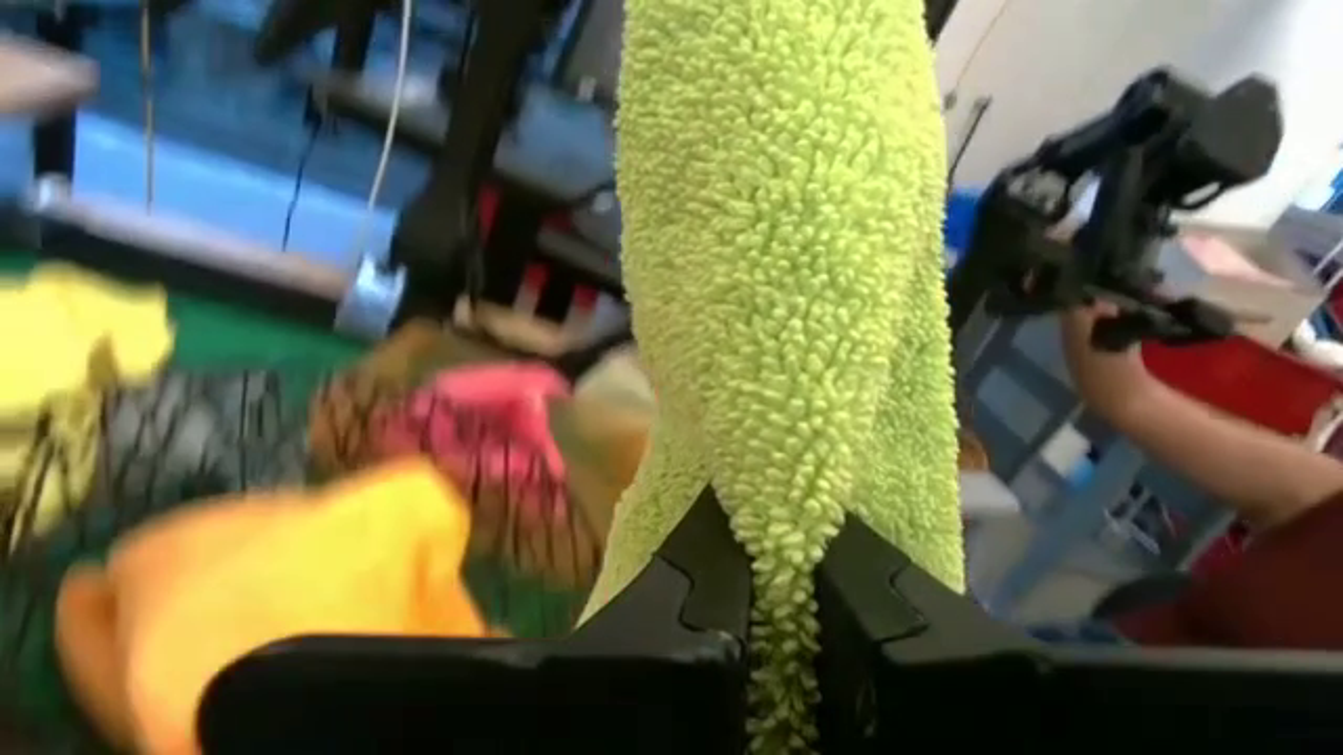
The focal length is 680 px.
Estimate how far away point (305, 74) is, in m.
1.040
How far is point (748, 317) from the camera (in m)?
0.088
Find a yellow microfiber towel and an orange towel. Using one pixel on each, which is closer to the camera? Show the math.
Yellow microfiber towel: at (781, 154), depth: about 8.8 cm
Orange towel: at (254, 569), depth: about 31.2 cm
Compare the depths: 8.8 < 31.2
Closer: yellow microfiber towel
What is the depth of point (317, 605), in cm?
31.7
